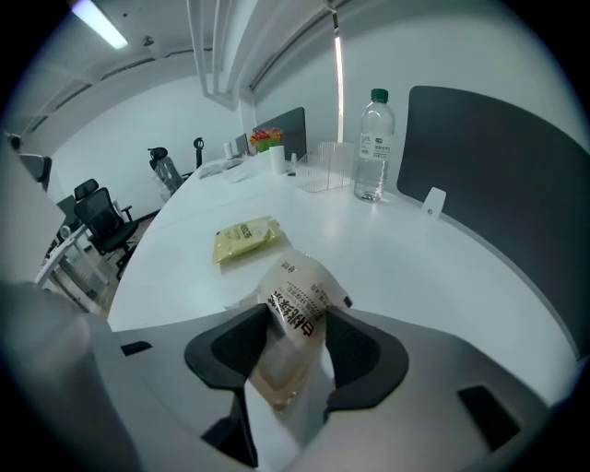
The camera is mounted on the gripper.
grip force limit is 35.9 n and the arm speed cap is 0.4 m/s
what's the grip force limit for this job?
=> 35.9 n
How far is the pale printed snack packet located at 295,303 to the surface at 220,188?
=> 46.3 cm
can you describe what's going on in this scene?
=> a gripper is holding a pale printed packet over a long white desk in an office. another yellowish packet lies on the desk, with a clear bottle and a wire rack further back. there are dark divider panels along one side and black office chairs off to the left.
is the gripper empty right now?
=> no, it's holding a packet.
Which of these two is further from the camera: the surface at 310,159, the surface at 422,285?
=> The surface at 310,159
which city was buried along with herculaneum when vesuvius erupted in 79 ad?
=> pompeii was buried in that eruption.
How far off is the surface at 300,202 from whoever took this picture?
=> 28.2 cm
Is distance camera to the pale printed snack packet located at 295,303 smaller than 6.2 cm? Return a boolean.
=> False
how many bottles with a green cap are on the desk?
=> there's one bottle with a green cap.
